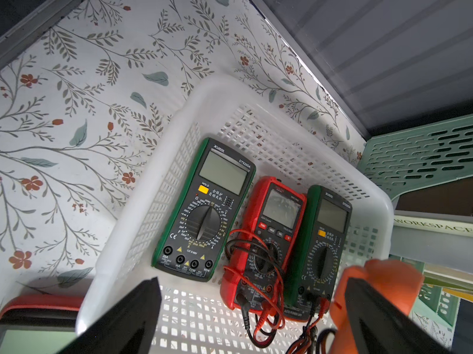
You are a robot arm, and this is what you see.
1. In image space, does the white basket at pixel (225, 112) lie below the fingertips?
No.
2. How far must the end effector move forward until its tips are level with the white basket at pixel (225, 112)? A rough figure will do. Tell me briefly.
Estimated 19 cm.
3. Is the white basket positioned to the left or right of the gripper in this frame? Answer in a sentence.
I'd say left.
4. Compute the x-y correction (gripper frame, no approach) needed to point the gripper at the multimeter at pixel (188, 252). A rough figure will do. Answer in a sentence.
It's 8 cm left and 10 cm down.
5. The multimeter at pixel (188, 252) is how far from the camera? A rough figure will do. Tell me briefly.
Close to 25 cm.
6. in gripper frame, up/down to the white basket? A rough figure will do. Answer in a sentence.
It's 4 cm up.
